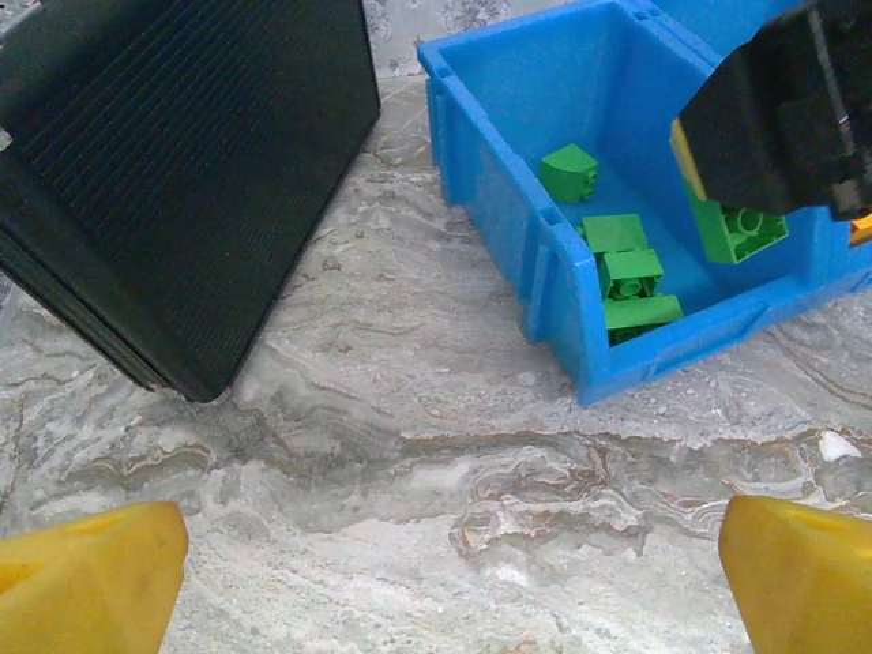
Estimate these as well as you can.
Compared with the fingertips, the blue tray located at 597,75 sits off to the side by 10.9cm right.
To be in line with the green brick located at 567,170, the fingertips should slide 8.5cm right.
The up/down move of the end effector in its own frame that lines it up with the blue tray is 7.1cm up.
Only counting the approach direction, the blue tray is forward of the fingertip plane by 36.8cm.
